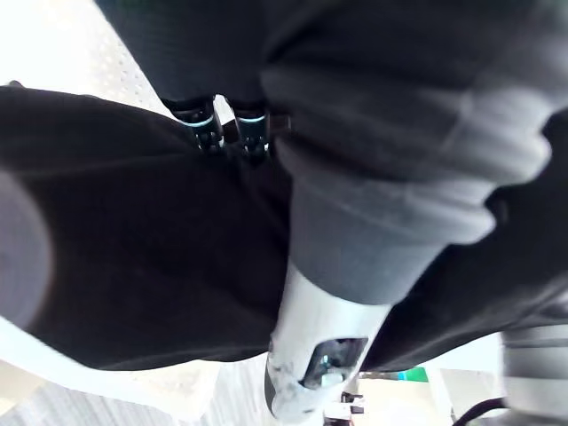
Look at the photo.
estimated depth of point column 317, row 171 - 6cm
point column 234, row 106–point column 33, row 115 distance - 12cm
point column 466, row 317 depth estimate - 9cm
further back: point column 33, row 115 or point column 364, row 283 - point column 33, row 115
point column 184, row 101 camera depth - 9cm
